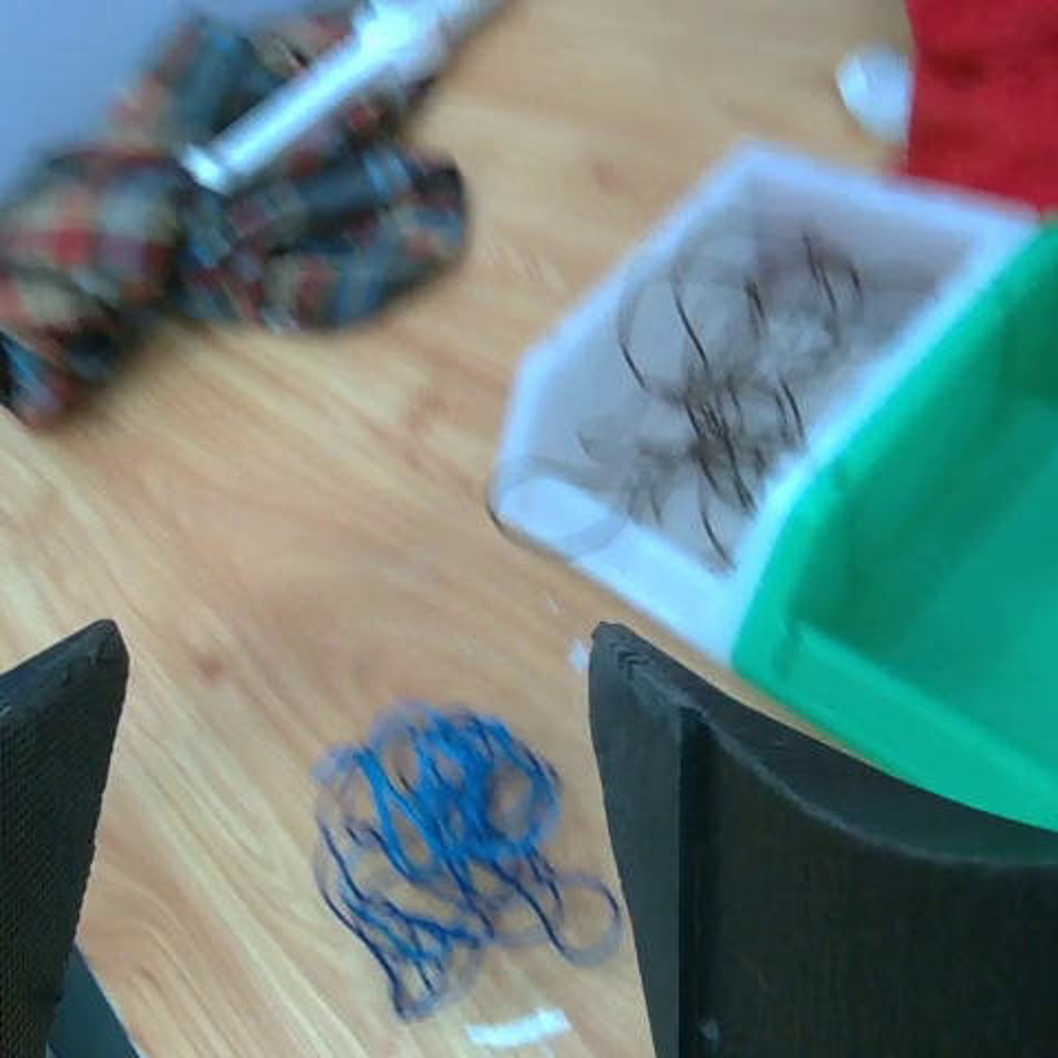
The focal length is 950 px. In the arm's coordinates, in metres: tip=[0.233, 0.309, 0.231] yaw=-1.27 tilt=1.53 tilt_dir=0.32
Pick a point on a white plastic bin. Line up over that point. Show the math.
White plastic bin: at (816, 336)
Spot straight below the gripper: (608, 965)
Error right in the image ≈ 0.128 m
Error up in the image ≈ 0.246 m
Image right, in the arm's axes = (cos(yaw), sin(yaw)) = (cos(-1.27), sin(-1.27)) = (0.296, -0.955)
Image up, in the arm's axes = (-sin(yaw), cos(yaw)) = (0.955, 0.296)
Move = error right * image right + error up * image up = 0.128 * (0.296, -0.955) + 0.246 * (0.955, 0.296) = (0.273, -0.049) m
Target = tip + move = (0.233, 0.309) + (0.273, -0.049) = (0.506, 0.260) m
Length of the move = sqrt(0.273^2 + (-0.049)^2) = 0.277 m
Lined up before moving (within 0.02 m)? 0.277 >= 0.02, so no
